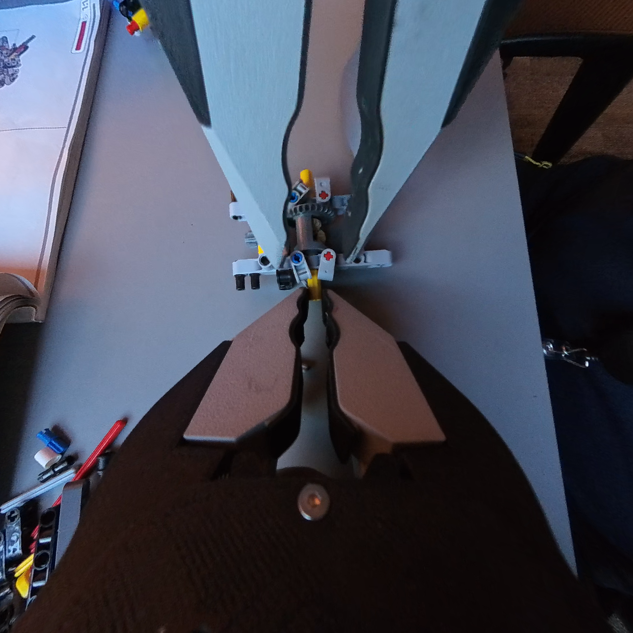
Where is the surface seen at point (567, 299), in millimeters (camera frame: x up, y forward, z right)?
(11, 171, 162)

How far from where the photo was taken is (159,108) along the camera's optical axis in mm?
193

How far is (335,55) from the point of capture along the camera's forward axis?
0.196 meters

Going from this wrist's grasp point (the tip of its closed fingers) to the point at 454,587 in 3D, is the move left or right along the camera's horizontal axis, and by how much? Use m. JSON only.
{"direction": "right", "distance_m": 0.021}

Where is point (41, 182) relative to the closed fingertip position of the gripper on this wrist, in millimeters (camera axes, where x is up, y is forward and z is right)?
(73, 23, -181)

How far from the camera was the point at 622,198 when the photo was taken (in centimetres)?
16.0

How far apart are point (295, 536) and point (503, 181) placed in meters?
0.209

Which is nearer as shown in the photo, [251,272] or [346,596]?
[346,596]

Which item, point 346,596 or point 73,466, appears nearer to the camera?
point 346,596

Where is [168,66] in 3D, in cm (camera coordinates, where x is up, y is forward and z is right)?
(19.1, 20.3, -11.3)

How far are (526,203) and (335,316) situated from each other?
0.276m

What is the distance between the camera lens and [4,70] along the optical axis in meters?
0.205

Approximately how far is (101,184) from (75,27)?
5.93 inches

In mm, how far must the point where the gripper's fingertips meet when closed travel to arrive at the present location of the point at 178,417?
99

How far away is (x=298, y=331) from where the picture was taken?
0.108 metres

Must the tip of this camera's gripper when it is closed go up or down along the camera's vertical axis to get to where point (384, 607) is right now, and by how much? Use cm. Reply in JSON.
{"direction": "down", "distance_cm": 5.7}

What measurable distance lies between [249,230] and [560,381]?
22.3 centimetres

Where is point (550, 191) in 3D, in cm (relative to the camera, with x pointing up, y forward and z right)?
(12.0, 25.6, 22.5)

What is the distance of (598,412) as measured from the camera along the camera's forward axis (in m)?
0.157

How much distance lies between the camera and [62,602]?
0.041 meters

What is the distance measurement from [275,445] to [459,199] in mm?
173

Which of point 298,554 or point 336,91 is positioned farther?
point 336,91

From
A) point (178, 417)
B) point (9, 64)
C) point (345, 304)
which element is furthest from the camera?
point (9, 64)

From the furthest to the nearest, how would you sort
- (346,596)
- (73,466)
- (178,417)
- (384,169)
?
(73,466), (384,169), (178,417), (346,596)

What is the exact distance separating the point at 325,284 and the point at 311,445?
8.8cm

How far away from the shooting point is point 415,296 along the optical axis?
0.498 ft

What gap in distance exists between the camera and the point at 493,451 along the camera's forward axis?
0.062 metres
